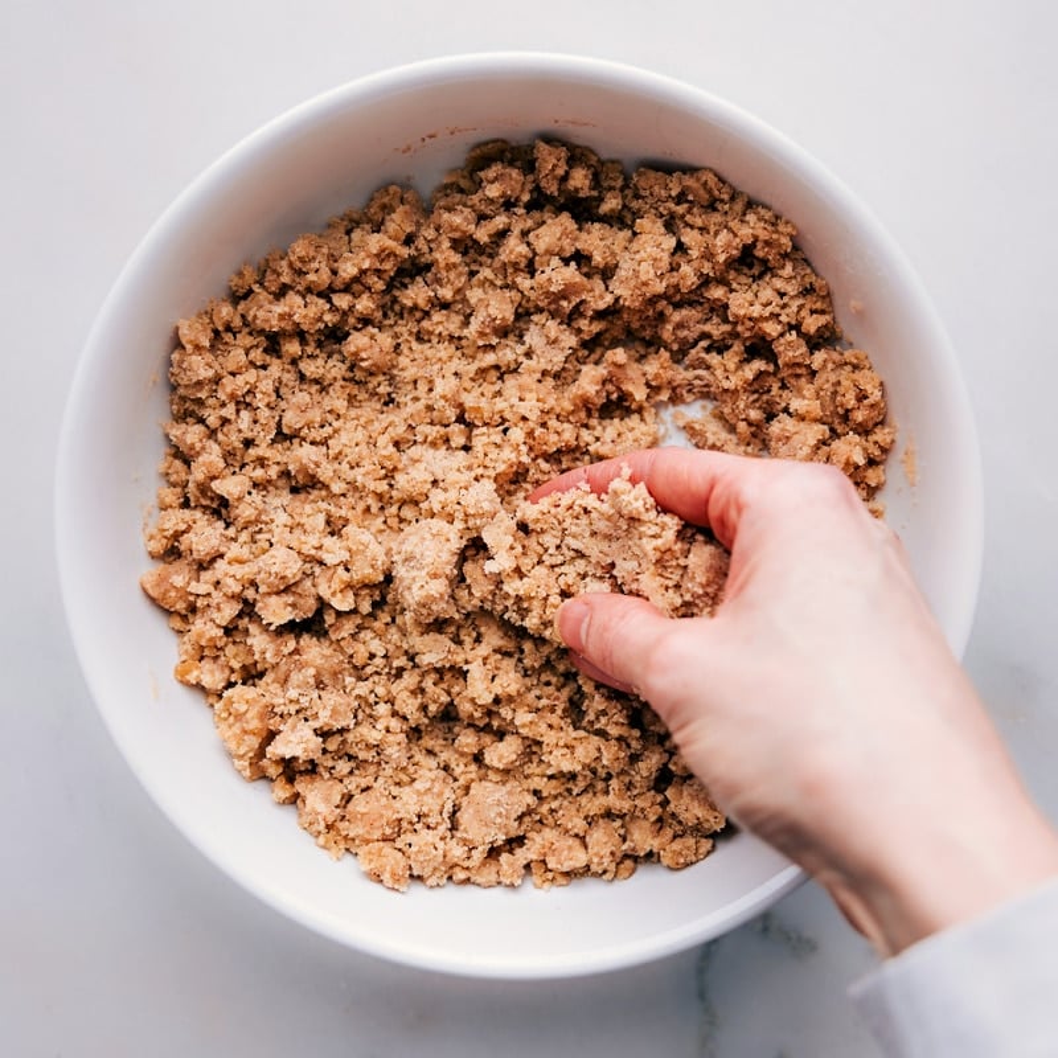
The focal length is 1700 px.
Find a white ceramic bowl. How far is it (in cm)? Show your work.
Location: (302, 200)
Edge pixels: (249, 888), (665, 81)
Size in pixels = sqrt((665 - 249)^2 + (888 - 81)^2) = 908 px
True size: about 24.8 cm
Depth = focal length * true size / size in pixels = 1700 * 24.8 / 908 = 46.4 cm
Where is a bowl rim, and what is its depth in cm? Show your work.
Location: (311, 117)
Edge pixels: (397, 956), (549, 57)
Size in pixels = sqrt((549 - 397)^2 + (956 - 57)^2) = 912 px
True size: about 24.3 cm
Depth = focal length * true size / size in pixels = 1700 * 24.3 / 912 = 45.3 cm
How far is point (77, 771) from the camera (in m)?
0.524
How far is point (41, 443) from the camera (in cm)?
52.1
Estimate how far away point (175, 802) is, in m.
0.460
